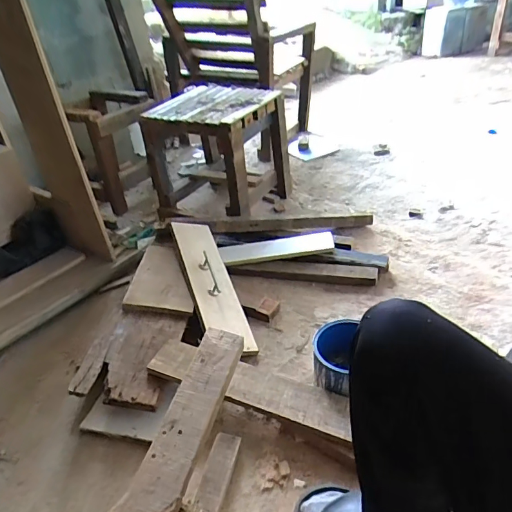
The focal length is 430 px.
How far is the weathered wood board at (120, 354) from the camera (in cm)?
97.2
